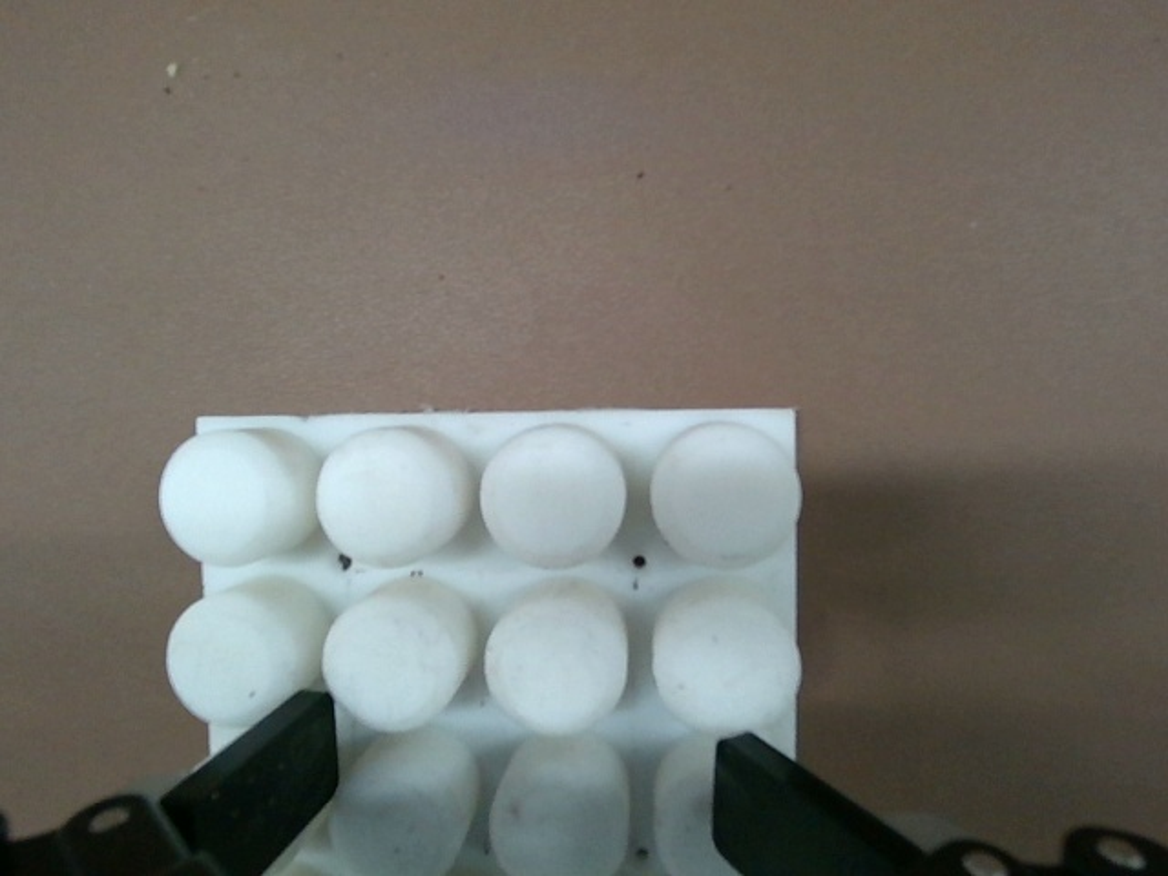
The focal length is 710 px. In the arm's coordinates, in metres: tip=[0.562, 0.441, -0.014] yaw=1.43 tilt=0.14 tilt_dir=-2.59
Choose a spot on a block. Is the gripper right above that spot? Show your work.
Block: pixel (537, 603)
Where the gripper would land: (542, 697)
Gap right in the picture ~ 0.006 m
Gap up in the picture ~ 0.032 m
Picture right, in the arm's axes = (cos(yaw), sin(yaw)) = (cos(1.43), sin(1.43)) = (0.140, 0.990)
Picture up, in the arm's axes = (-sin(yaw), cos(yaw)) = (-0.990, 0.140)
Move = gap right * picture right + gap up * picture up = 0.006 * (0.140, 0.990) + 0.032 * (-0.990, 0.140) = (-0.031, 0.010) m
Goal = tip + move = (0.562, 0.441) + (-0.031, 0.010) = (0.531, 0.451) m
Length of the move = sqrt((-0.031)**2 + 0.010**2) = 0.033 m
Lined up (within 0.02 m)? 0.033 >= 0.02, so no
